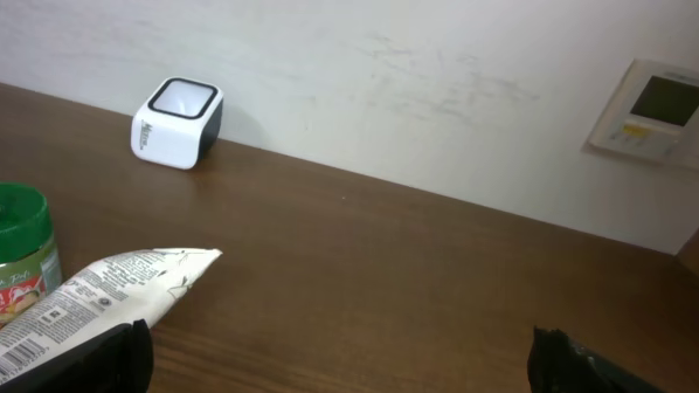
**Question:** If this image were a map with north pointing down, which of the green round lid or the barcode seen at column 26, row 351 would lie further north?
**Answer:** the barcode

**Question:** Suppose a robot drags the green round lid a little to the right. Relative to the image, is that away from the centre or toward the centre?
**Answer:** toward the centre

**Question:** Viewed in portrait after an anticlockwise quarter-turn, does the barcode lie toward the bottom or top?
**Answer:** bottom

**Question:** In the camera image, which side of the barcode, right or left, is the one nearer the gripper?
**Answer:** right

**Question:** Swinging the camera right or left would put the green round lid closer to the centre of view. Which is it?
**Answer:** left

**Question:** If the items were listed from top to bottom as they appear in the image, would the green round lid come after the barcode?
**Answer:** no

